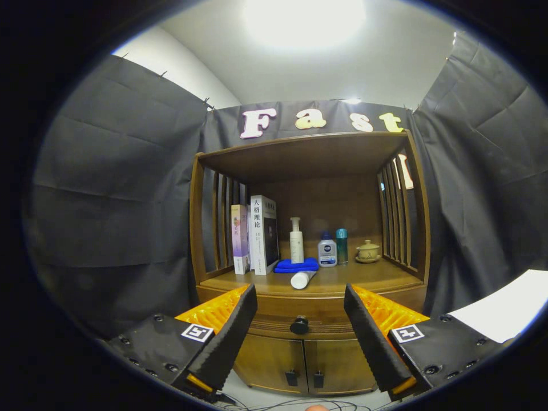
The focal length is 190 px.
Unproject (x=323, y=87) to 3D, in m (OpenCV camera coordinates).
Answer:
(0.578, -1.877, 2.022)

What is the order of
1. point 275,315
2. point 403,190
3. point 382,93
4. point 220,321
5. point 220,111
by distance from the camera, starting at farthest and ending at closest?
point 382,93 > point 220,111 > point 403,190 > point 275,315 > point 220,321

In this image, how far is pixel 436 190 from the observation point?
87.0cm

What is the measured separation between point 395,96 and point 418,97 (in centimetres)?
32.4

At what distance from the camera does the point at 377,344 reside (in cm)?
5.5

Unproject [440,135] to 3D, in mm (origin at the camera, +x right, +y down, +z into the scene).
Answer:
(1243, -671, 915)

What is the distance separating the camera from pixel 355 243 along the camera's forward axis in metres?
0.637

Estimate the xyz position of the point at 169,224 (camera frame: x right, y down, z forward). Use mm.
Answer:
(-588, 108, 926)

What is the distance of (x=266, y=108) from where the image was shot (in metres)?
1.429

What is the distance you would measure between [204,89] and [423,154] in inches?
95.33

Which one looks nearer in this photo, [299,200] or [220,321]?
[220,321]

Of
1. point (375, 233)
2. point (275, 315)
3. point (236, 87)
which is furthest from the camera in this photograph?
point (236, 87)

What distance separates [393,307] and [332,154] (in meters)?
0.489

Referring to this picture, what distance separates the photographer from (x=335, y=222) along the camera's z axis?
26.59 inches

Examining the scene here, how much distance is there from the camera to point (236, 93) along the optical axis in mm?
2306

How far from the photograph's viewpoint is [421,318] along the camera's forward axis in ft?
0.198

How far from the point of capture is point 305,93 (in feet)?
7.183

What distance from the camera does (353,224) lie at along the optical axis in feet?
2.145

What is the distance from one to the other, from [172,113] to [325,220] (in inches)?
52.77

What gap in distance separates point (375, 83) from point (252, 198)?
2507mm

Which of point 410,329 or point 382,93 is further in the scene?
point 382,93

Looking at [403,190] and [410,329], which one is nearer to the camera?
[410,329]

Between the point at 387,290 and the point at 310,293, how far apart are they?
16.5 cm
